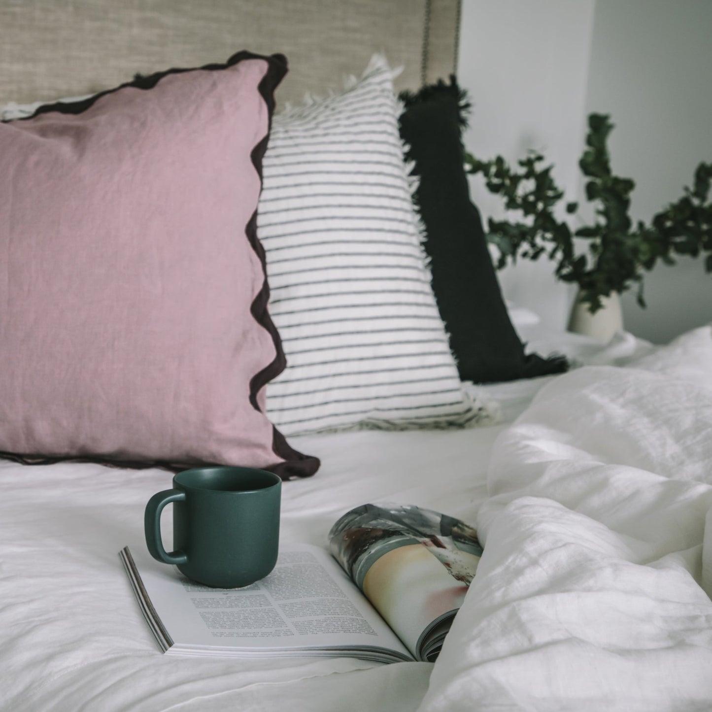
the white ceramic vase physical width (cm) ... 12
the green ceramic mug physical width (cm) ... 11
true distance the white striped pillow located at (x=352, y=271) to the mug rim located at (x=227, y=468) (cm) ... 47
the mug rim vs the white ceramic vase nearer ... mug rim
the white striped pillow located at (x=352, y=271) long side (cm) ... 41
